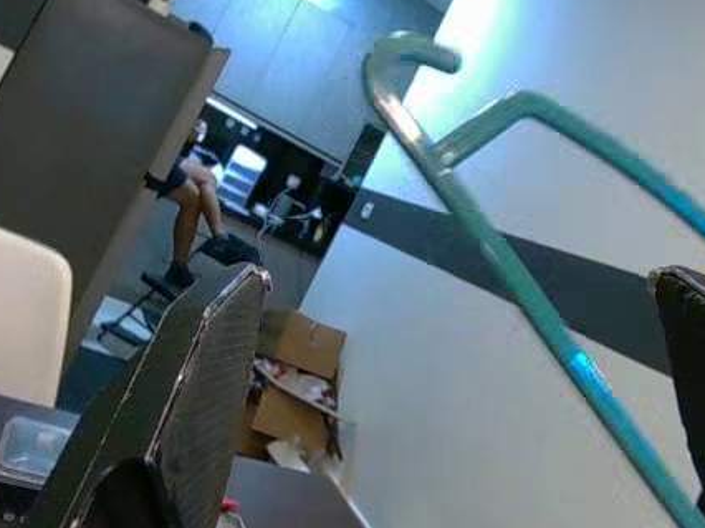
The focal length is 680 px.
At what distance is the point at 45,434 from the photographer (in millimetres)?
614

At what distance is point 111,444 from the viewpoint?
7.3 centimetres

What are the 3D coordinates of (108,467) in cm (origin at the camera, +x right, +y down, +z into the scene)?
(-2.5, 2.0, 7.1)

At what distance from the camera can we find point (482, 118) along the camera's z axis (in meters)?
0.143

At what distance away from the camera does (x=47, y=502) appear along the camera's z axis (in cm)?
7.0

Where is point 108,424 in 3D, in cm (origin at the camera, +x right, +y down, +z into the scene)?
(-2.6, 1.7, 7.6)

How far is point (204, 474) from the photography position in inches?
3.39

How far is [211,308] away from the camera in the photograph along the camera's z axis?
92mm

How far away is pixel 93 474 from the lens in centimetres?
7.1

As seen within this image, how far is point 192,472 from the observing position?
82mm

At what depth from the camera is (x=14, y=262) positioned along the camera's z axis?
3.771ft
